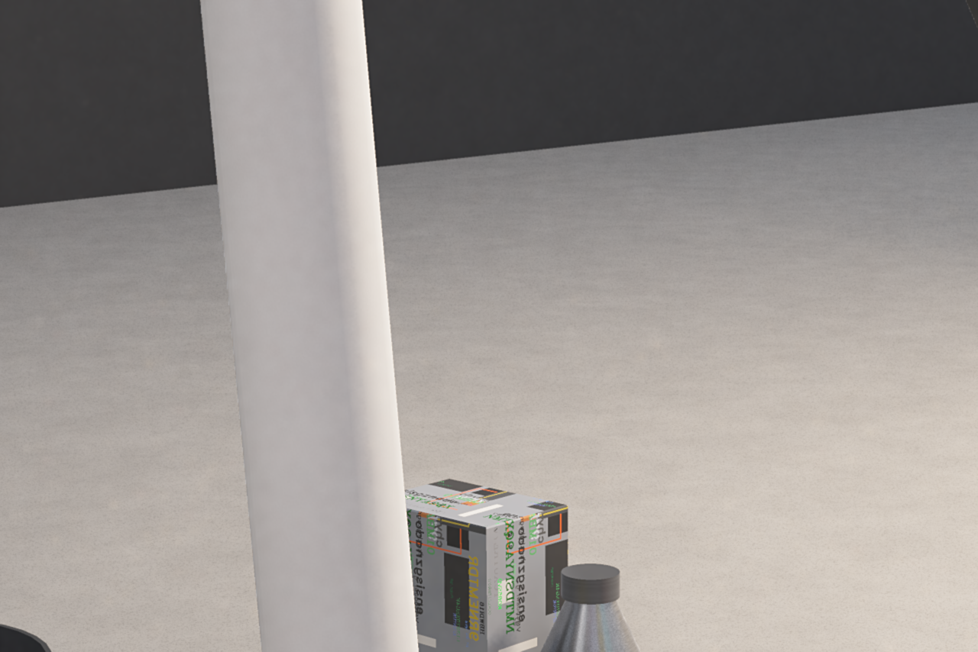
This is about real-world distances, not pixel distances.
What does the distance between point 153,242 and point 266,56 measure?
2666 millimetres

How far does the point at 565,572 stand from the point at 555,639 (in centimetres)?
3.4

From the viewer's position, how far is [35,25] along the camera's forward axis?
3.825m

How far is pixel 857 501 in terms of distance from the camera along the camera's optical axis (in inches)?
76.10

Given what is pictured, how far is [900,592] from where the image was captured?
1.681 meters

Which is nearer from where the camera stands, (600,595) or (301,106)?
(301,106)

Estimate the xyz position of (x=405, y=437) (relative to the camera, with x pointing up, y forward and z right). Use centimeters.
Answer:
(-10.1, 217.8, -7.6)

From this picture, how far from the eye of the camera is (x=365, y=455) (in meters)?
0.810

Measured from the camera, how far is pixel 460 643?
4.039ft

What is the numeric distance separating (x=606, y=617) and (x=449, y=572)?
0.085m

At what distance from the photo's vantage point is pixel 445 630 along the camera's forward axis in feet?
4.059

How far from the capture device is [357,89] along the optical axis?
2.645 ft

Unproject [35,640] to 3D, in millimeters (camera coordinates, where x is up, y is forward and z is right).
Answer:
(-169, 1279, -243)

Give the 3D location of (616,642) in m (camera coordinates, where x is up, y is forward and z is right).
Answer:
(-0.160, 1.209, 0.065)

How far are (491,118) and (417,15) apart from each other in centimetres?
27.3

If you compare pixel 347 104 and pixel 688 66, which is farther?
pixel 688 66

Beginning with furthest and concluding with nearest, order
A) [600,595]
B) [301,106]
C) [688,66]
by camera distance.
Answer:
[688,66] > [600,595] > [301,106]

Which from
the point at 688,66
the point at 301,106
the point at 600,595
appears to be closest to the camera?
the point at 301,106

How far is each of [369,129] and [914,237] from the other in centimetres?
267.2

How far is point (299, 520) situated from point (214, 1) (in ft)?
0.580

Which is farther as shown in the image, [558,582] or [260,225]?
[558,582]

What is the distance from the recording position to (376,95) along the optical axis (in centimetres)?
433.0

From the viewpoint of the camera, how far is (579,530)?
1854 millimetres
